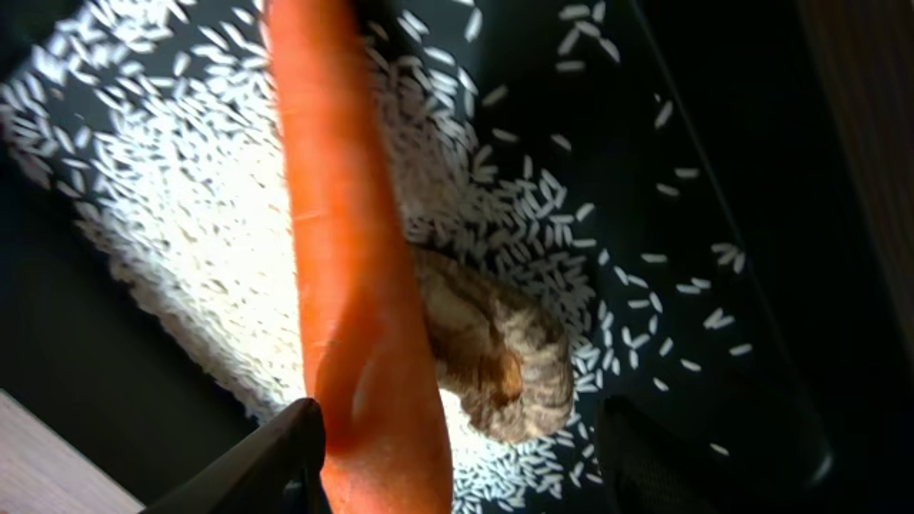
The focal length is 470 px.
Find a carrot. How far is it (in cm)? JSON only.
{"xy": [369, 364], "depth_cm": 10.5}
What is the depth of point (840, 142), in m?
0.12
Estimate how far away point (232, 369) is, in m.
0.16
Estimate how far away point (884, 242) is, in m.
0.13
